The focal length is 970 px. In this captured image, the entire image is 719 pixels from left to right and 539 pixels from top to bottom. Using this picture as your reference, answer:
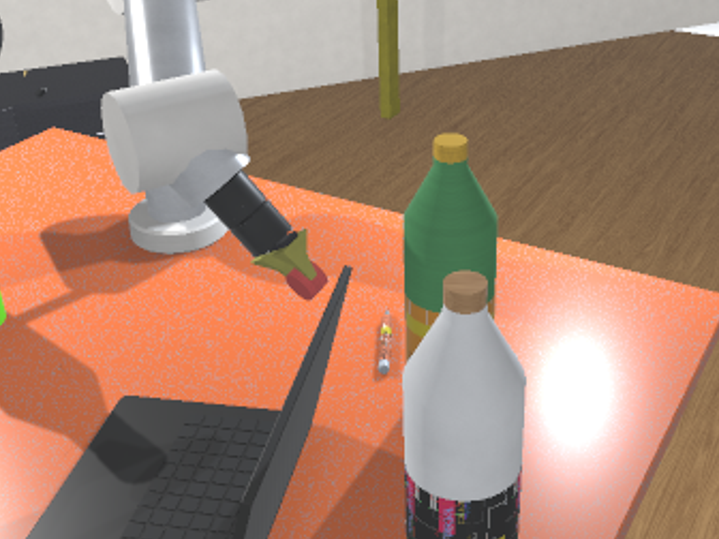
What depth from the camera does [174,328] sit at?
1178mm

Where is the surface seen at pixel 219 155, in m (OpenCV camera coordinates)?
(-0.137, -0.113, 0.961)

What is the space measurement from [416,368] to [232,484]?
1.058ft

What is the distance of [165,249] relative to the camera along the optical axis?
1323 millimetres

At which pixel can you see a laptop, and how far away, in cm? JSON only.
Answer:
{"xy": [157, 531], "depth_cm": 88.5}

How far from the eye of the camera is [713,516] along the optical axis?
207.1 centimetres

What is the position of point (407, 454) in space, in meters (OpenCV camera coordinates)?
(0.036, 0.135, 0.718)

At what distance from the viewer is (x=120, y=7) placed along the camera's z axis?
1.127 meters

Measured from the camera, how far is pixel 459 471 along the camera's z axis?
68.6 cm

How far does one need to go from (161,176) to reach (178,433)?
25.9 centimetres

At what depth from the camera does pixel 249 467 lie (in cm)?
94.9

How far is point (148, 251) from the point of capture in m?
1.340

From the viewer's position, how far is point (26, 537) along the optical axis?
0.890 metres
